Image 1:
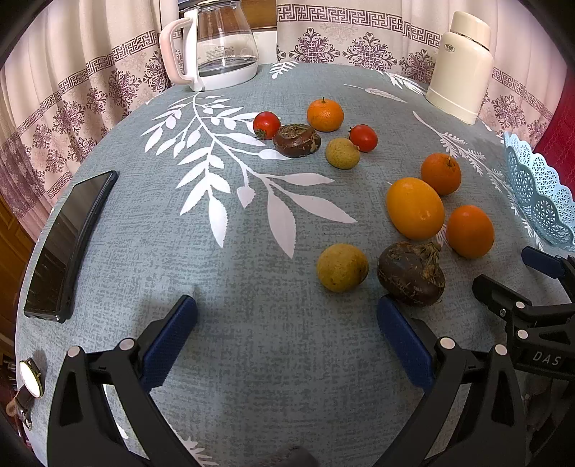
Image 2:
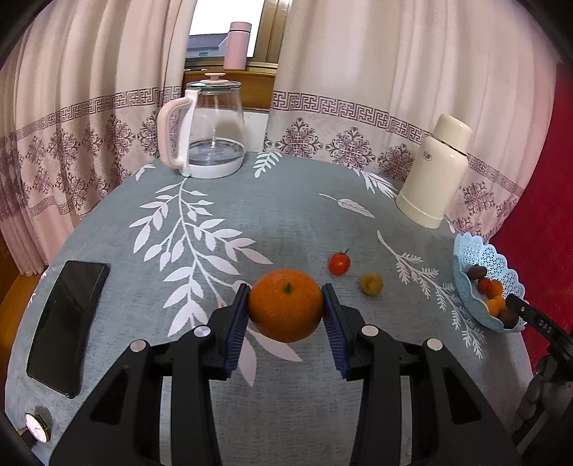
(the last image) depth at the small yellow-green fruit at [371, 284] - 0.24 meters
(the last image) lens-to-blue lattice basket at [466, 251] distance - 0.31 meters
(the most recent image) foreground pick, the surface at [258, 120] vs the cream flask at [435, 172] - the cream flask at [435, 172]
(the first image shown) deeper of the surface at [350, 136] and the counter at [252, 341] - the surface at [350, 136]
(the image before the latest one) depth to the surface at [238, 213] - 0.15 meters
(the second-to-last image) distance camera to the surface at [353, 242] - 0.13 meters
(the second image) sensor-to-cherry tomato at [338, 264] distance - 0.26 meters
